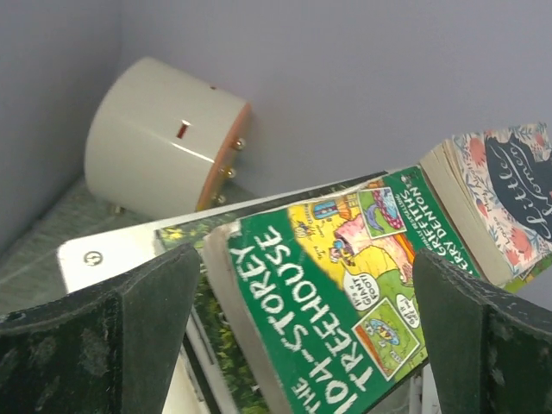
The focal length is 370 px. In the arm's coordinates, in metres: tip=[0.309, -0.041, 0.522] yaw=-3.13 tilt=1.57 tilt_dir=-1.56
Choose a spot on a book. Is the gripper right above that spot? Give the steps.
Book: pixel (518, 210)
Going straight down, the gripper lands at: (252, 316)
Offset right in the picture: about 0.227 m
Offset up in the picture: about 0.133 m
Picture right, in the arm's axes = (cos(yaw), sin(yaw)) = (cos(-3.13), sin(-3.13)) = (-1.000, -0.012)
Picture up, in the arm's axes = (-sin(yaw), cos(yaw)) = (0.012, -1.000)
Move = offset right * picture right + offset up * picture up = 0.227 * (-1.000, -0.012) + 0.133 * (0.012, -1.000) = (-0.225, -0.136) m
New position = tip + move = (0.309, -0.041) + (-0.225, -0.136) = (0.084, -0.177) m
Length of the move = sqrt((-0.225)^2 + (-0.136)^2) = 0.263 m
Lined up (within 0.02 m)? 0.263 >= 0.02, so no
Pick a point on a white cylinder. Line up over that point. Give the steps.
White cylinder: pixel (170, 122)
Going straight down, the gripper lands at: (252, 316)
Offset right in the picture: about -0.101 m
Offset up in the picture: about 0.337 m
Picture right, in the arm's axes = (cos(yaw), sin(yaw)) = (cos(-3.13), sin(-3.13)) = (-1.000, -0.012)
Picture up, in the arm's axes = (-sin(yaw), cos(yaw)) = (0.012, -1.000)
Move = offset right * picture right + offset up * picture up = -0.101 * (-1.000, -0.012) + 0.337 * (0.012, -1.000) = (0.105, -0.336) m
New position = tip + move = (0.309, -0.041) + (0.105, -0.336) = (0.414, -0.377) m
Length of the move = sqrt(0.105^2 + (-0.336)^2) = 0.352 m
Already lined up (within 0.02 m)? 0.352 >= 0.02, so no
